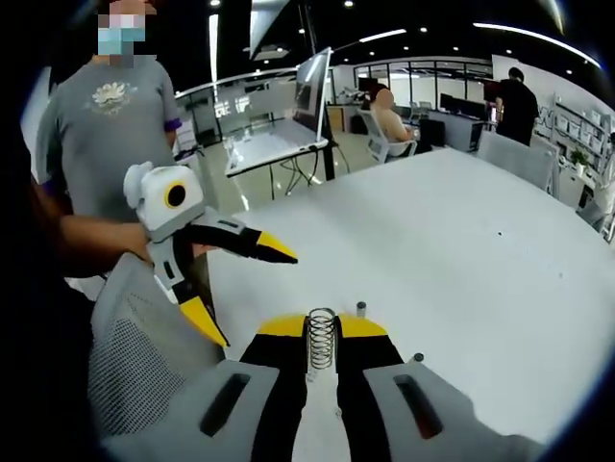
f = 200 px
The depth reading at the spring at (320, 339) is 109 mm.
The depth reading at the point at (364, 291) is 301 mm.
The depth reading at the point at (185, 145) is 4289 mm.
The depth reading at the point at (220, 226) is 210 mm.
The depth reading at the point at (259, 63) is 4119 mm.
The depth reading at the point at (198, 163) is 1659 mm.
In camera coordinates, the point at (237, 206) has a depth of 2305 mm.
